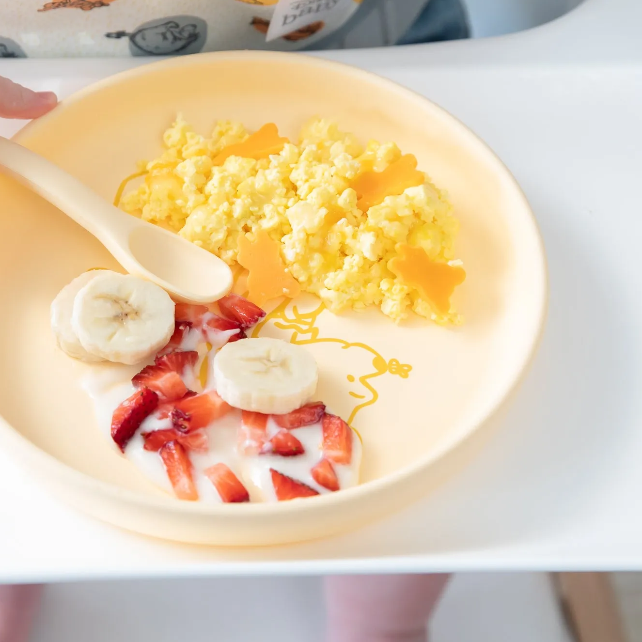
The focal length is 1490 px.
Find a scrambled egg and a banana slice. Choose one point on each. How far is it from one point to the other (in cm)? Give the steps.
Scrambled egg: pixel (301, 210), depth ≈ 46.8 cm
Banana slice: pixel (265, 375), depth ≈ 43.1 cm
Offset across the image ≈ 5.2 cm
Depth offset = 46.8 - 43.1 = 3.7 cm
Straight-line distance = √(offset across the image² + depth offset²) = √(5.2² + 3.7²) = 6.4 cm
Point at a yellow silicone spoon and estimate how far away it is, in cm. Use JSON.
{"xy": [113, 224], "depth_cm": 46.6}
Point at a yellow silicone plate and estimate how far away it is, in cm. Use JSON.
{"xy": [352, 348], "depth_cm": 45.6}
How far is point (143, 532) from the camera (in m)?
0.411
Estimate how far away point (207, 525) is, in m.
0.402
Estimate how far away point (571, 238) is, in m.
0.479
